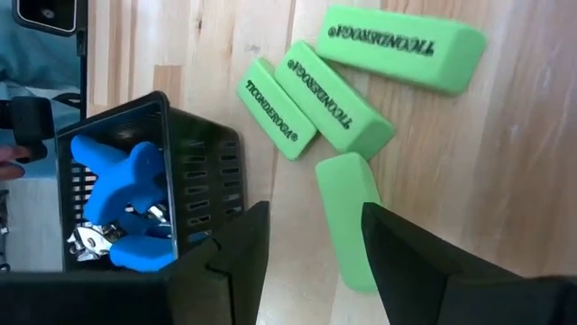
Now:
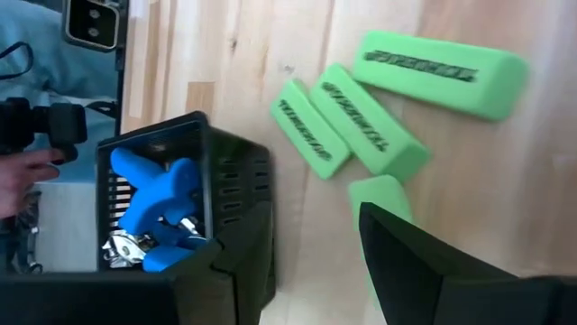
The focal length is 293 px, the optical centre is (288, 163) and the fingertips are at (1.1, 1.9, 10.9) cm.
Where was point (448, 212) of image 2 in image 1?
[412, 188]
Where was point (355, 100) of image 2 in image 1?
[320, 78]
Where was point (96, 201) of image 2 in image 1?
[59, 193]
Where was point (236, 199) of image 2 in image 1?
[203, 183]
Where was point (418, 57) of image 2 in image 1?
[380, 31]
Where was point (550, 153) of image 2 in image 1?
[506, 125]
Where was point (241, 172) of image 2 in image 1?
[207, 156]
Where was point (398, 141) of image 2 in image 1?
[361, 117]
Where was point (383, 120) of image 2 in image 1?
[347, 97]
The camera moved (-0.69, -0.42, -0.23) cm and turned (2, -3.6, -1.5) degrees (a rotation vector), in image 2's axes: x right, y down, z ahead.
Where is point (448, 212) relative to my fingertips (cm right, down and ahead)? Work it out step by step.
Match in image 1: (412, 188)
Lens distortion: small, but the point shifts too little to triangulate reliably
Depth by eye ≈ 11.1 cm
Right of the camera = (x − centre x) × depth / focal length = (448 − 288) × 11.1 / 293 = 6.1 cm
Down from the camera = (y − centre y) × depth / focal length = (212 − 163) × 11.1 / 293 = 1.9 cm
Offset = (right, down, depth) − fingertips = (6.1, 1.9, 11.1) − (1.1, 1.9, 10.9) = (5.0, 0.0, 0.2) cm
Between the fingers? no
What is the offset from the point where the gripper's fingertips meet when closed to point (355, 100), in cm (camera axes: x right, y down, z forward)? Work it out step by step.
Match in image 1: (320, 78)
Lens distortion: small, but the point shifts too little to triangulate reliably
Depth by eye ≈ 12.6 cm
Right of the camera = (x − centre x) × depth / focal length = (355 − 288) × 12.6 / 293 = 2.9 cm
Down from the camera = (y − centre y) × depth / focal length = (100 − 163) × 12.6 / 293 = -2.7 cm
Offset = (right, down, depth) − fingertips = (2.9, -2.7, 12.6) − (1.1, 1.9, 10.9) = (1.8, -4.6, 1.7) cm
Between the fingers? no
